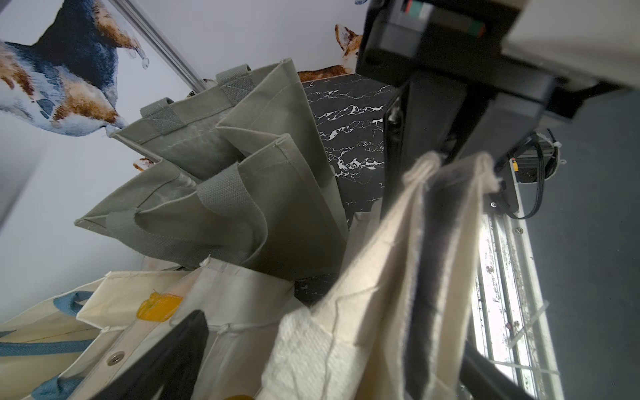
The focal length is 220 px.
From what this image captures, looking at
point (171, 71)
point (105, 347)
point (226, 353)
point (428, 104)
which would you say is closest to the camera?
point (428, 104)

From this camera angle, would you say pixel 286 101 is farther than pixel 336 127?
No

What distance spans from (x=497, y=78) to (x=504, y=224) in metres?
0.387

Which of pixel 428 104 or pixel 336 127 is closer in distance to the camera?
pixel 428 104

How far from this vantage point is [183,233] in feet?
0.836

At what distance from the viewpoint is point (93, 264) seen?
1.626ft

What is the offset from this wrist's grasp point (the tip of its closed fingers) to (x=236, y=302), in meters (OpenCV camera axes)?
(-0.096, 0.075, 0.184)

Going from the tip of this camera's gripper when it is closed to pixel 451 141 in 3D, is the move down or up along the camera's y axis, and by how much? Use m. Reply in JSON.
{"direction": "up", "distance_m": 0.074}

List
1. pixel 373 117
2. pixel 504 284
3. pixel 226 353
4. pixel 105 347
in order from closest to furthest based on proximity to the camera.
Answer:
1. pixel 226 353
2. pixel 105 347
3. pixel 504 284
4. pixel 373 117

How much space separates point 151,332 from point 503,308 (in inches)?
18.90

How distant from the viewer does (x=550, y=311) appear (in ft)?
1.039

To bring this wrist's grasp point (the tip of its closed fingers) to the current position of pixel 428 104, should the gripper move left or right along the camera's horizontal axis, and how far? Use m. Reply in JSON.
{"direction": "right", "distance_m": 0.049}

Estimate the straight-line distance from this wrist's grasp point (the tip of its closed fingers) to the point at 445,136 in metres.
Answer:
0.095

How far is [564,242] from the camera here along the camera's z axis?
340mm

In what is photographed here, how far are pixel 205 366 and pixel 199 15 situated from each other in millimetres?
703

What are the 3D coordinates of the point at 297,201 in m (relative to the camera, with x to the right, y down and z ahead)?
(-0.019, 0.006, 0.256)

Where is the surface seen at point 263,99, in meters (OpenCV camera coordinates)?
(-0.057, -0.102, 0.257)

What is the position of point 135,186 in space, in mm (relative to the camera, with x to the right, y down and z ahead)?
(-199, -9, 251)

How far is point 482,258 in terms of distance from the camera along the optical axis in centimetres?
36.4

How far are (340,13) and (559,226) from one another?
579 millimetres

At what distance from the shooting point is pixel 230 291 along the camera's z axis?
27.5 centimetres

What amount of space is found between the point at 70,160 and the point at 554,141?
93.2 cm

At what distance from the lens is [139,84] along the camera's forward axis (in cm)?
60.0

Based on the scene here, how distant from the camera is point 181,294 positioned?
252mm

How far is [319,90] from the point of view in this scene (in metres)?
0.613

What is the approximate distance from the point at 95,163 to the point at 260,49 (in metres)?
0.483

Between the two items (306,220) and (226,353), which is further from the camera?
(306,220)
